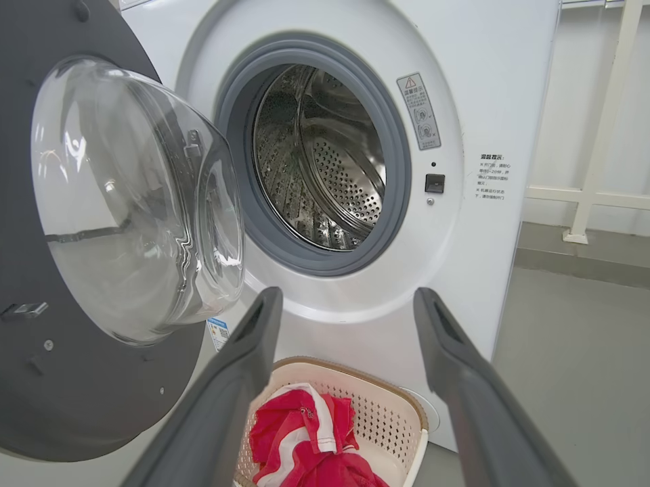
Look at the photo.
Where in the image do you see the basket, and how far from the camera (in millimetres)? (385, 413), 552 mm
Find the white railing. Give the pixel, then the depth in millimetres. (609, 101), 990 mm
